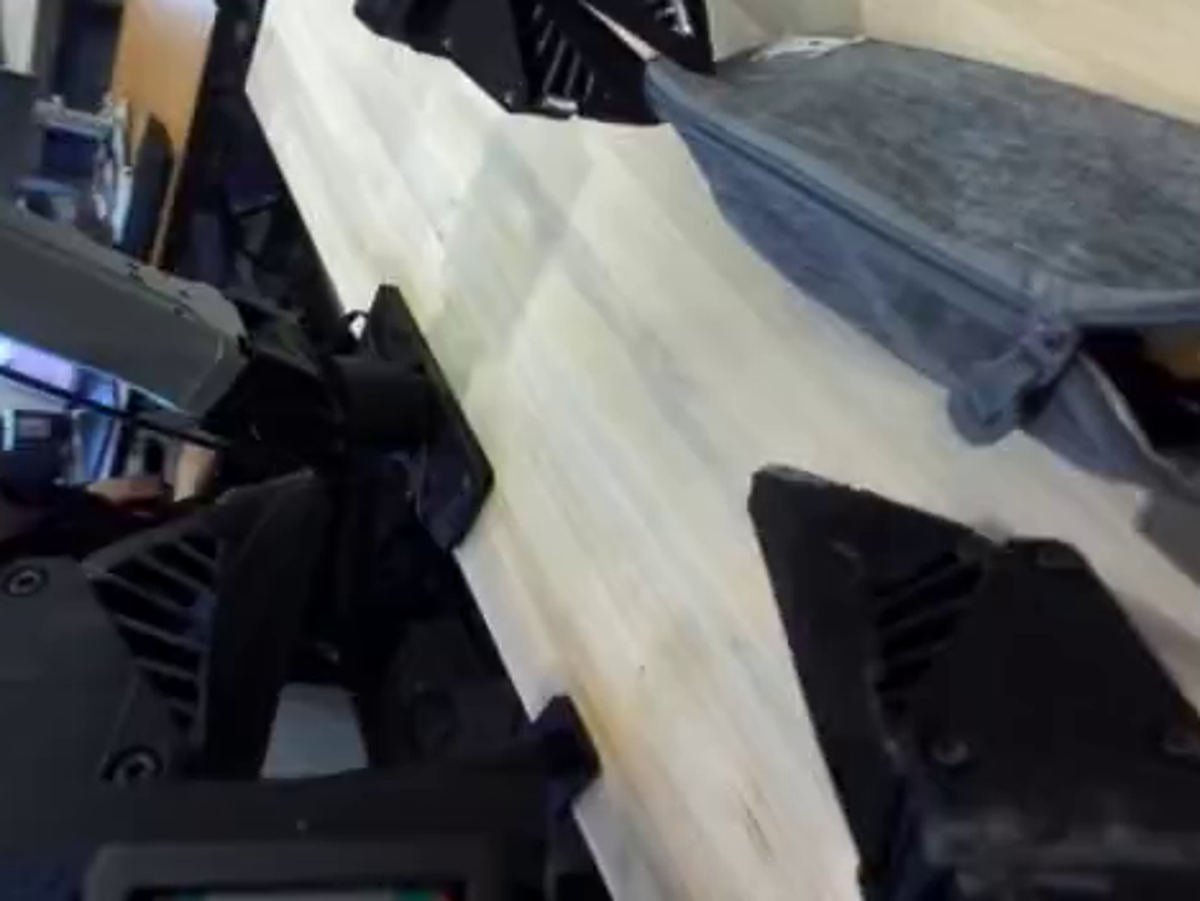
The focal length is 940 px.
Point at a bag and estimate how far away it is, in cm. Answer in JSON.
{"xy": [1075, 249], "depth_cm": 21.7}
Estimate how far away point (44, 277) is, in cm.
44.1
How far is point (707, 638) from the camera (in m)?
0.41
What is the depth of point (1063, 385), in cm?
21.9
